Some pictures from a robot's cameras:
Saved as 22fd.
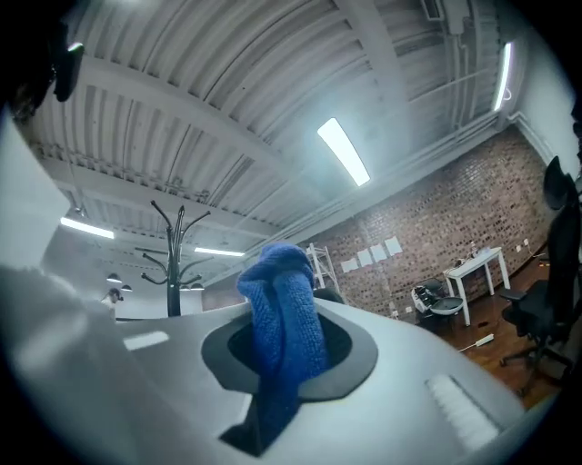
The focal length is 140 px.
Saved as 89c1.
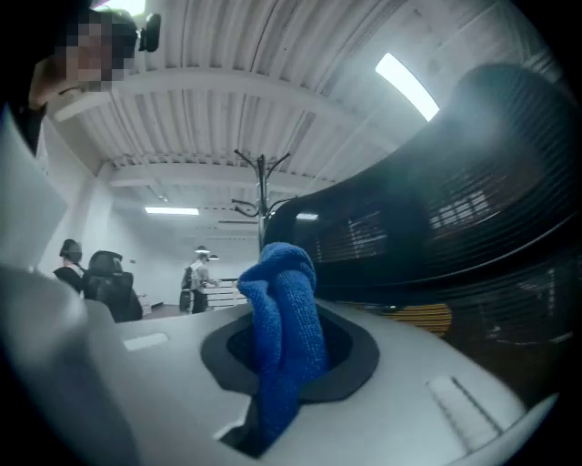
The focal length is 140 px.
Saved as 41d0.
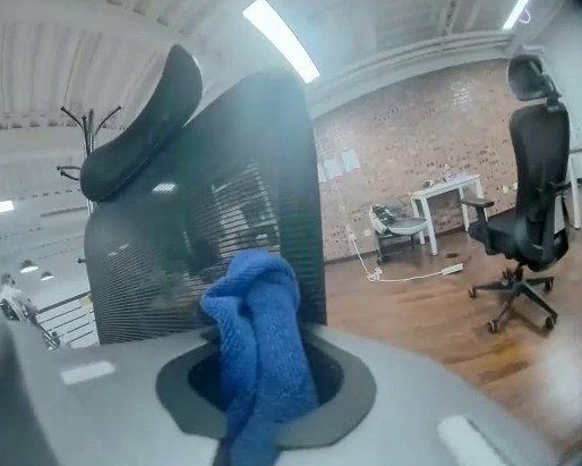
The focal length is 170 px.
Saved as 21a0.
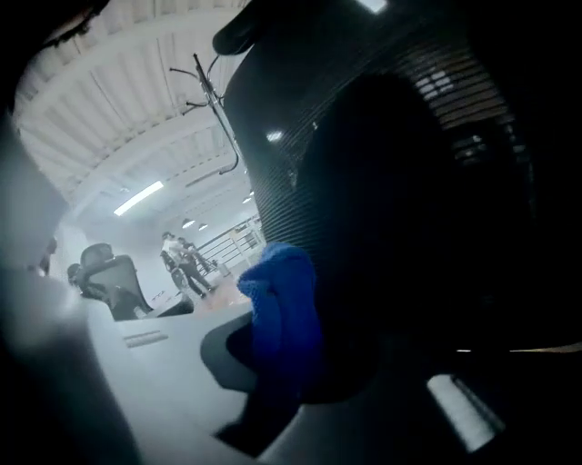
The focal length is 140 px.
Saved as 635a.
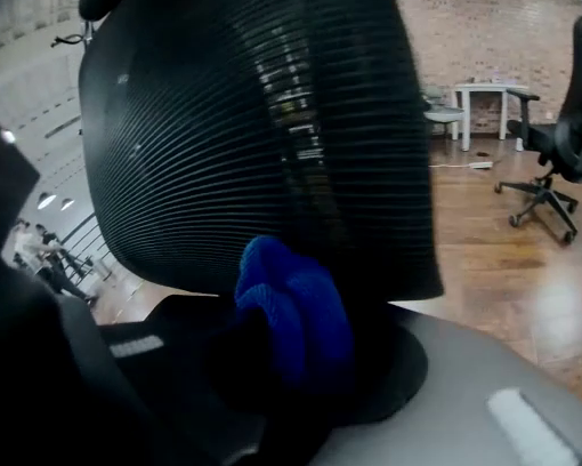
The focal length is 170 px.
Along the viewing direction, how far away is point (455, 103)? Approximately 1.08 metres
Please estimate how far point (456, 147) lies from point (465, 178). Approximately 0.81 metres
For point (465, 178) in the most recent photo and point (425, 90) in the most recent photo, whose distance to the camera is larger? Point (425, 90) in the most recent photo
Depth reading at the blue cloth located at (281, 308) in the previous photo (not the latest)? Approximately 0.07 metres
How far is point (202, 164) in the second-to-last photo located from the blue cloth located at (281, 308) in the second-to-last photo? Approximately 4.66 metres
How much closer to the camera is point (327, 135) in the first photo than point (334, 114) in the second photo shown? 0.22 metres
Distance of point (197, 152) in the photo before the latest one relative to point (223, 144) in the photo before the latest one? Approximately 0.72 metres
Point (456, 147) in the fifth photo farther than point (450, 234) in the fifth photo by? Approximately 0.54 metres
